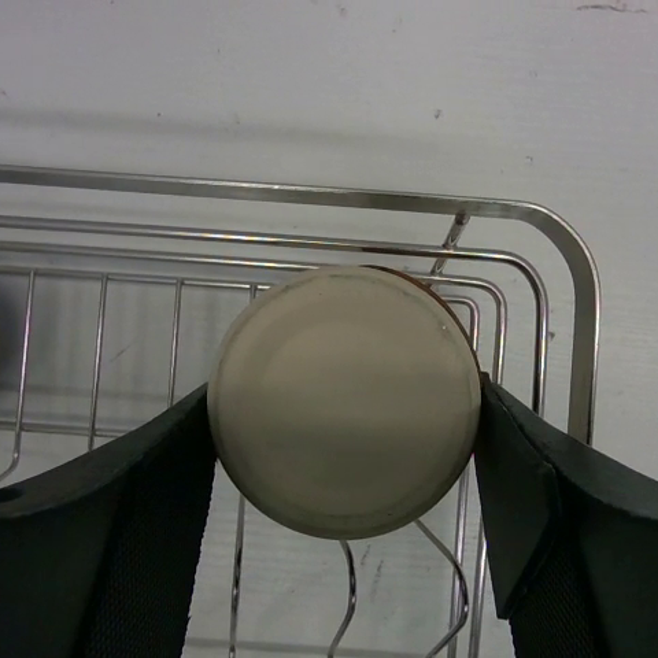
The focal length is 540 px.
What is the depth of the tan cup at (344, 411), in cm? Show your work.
Physical size ≈ 6.2 cm
Edges: (344, 267), (344, 538)
Size in the image = 538 − 267 = 271 px
Depth = focal length × physical size ÷ size in the image = 540 × 6.2 ÷ 271 = 12.4 cm
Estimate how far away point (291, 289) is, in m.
0.120
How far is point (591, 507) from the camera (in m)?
0.072
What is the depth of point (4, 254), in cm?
23.3
